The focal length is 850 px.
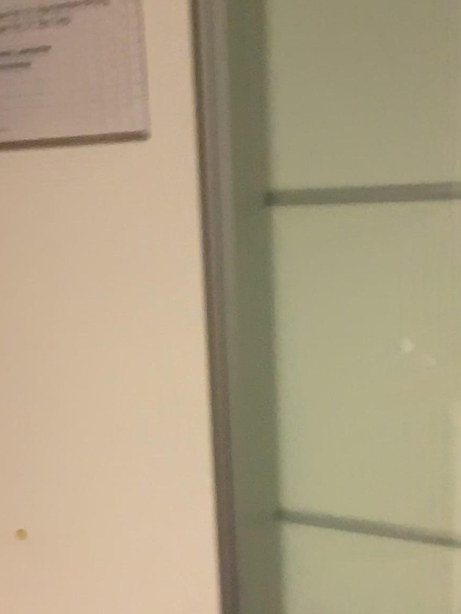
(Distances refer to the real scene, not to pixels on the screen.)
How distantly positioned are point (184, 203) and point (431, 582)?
0.47 meters

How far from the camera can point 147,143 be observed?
83 cm

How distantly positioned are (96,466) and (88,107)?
38 centimetres

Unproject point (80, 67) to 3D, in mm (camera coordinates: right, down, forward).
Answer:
(-147, -233, 842)

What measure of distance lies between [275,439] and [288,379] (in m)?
0.07

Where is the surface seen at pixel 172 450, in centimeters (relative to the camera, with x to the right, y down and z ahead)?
(-6, 15, 87)

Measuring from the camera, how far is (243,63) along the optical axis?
867 millimetres

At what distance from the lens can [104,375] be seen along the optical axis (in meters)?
0.89

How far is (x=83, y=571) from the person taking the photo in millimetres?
945

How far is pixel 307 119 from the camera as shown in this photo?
0.86 meters

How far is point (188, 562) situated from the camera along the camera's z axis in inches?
34.8

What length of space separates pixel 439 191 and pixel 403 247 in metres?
0.06

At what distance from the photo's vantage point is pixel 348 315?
883 millimetres

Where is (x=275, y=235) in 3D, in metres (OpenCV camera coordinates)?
(0.05, -0.07, 0.88)

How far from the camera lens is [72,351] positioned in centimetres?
90

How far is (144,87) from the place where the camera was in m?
0.82

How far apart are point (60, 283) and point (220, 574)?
345 mm
